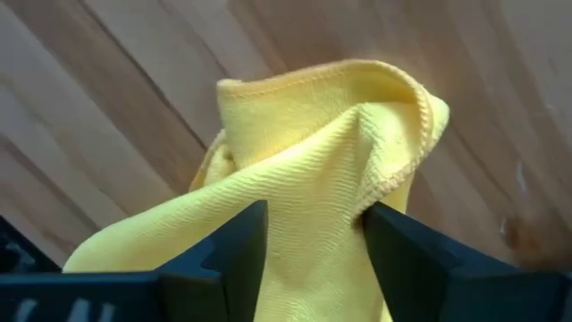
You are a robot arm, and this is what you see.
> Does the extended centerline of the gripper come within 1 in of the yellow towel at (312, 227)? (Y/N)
Y
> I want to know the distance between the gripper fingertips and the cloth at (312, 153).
2.3 cm
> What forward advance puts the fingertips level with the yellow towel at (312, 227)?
0.9 cm
